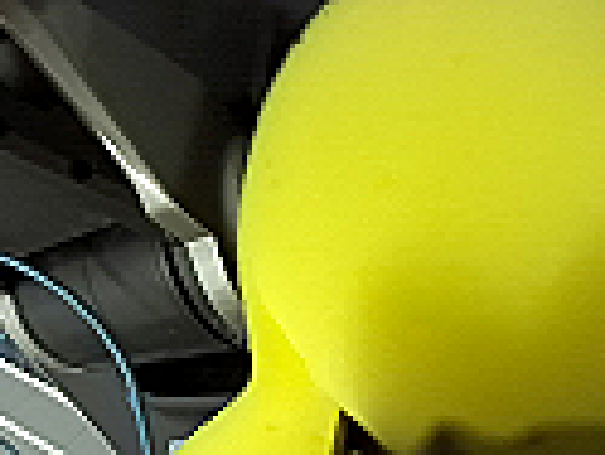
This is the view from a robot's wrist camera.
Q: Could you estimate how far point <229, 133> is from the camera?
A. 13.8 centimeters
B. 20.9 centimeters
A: B
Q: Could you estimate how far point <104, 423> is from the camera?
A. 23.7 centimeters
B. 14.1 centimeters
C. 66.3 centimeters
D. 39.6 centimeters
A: D
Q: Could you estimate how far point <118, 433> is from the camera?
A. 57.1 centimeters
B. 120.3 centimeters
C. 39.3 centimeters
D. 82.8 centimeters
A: C
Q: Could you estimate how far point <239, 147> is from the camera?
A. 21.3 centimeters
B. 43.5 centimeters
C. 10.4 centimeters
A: A
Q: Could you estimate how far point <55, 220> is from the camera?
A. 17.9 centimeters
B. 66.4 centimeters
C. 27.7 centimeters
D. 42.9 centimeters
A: A
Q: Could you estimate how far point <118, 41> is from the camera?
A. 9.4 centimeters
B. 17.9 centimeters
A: B
